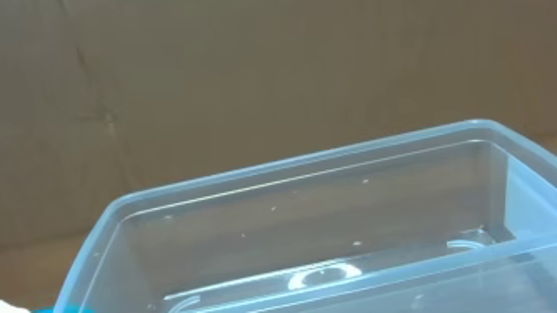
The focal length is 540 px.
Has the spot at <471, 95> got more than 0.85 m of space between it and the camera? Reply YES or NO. NO.
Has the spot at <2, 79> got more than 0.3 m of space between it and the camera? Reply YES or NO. YES.
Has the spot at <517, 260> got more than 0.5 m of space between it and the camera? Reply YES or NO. NO.
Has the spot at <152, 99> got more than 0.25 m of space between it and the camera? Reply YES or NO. YES.
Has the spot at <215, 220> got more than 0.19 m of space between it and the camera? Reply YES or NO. YES.
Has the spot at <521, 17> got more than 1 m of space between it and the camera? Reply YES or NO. NO.
